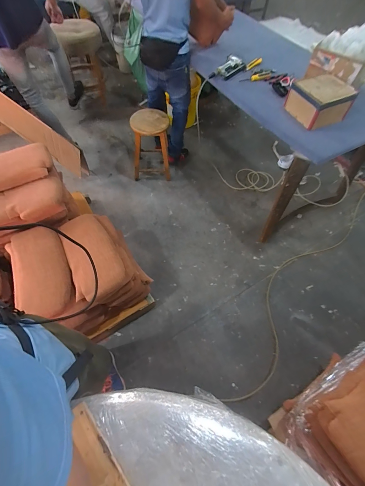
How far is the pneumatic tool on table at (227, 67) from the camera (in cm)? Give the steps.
Edge pixels: (233, 55), (208, 79)
Actual size across the line of sight ≈ 19.0 cm
Apparent size = √((233 - 208)² + (79 - 55)²) = 35 px
Focal length ≈ 240 px
Distance = focal length × actual size / apparent size = 240 × 19.0 / 35 = 130.3 cm
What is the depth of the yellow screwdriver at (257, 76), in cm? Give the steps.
Edge pixels: (239, 81), (274, 71)
Actual size across the line of sight ≈ 20.2 cm
Apparent size = √((274 - 239)² + (81 - 71)²) = 36 px
Distance = focal length × actual size / apparent size = 240 × 20.2 / 36 = 134.7 cm
